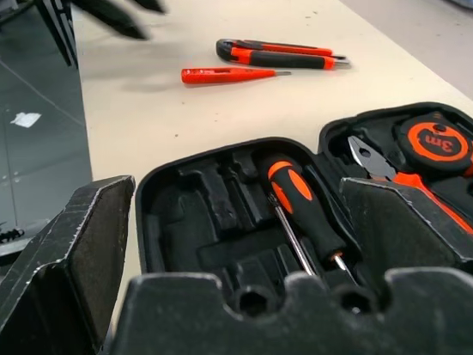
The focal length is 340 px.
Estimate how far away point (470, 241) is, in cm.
6.1
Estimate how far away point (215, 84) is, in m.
0.364
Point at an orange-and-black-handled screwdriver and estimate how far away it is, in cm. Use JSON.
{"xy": [299, 200], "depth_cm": 24.1}
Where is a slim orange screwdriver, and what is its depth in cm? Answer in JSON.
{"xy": [216, 75], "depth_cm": 35.8}
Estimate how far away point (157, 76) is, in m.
0.380
